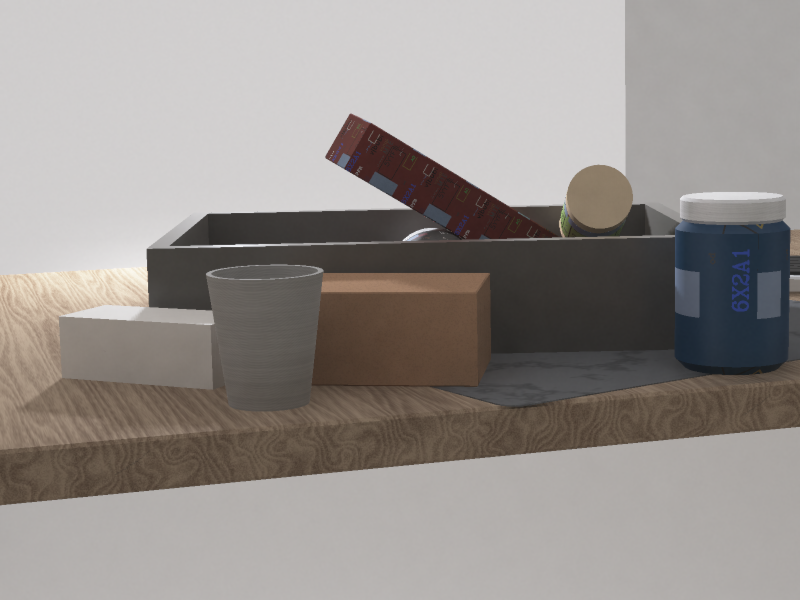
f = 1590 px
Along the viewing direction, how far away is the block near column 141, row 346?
97.9 cm
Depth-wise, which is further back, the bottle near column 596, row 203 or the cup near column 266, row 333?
The bottle
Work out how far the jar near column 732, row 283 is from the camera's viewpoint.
95.4 cm
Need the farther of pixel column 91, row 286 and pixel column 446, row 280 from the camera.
Pixel column 91, row 286
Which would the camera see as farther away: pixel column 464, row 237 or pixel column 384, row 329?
Pixel column 464, row 237
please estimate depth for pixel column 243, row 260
104.7 cm
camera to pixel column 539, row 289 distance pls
105.1 cm
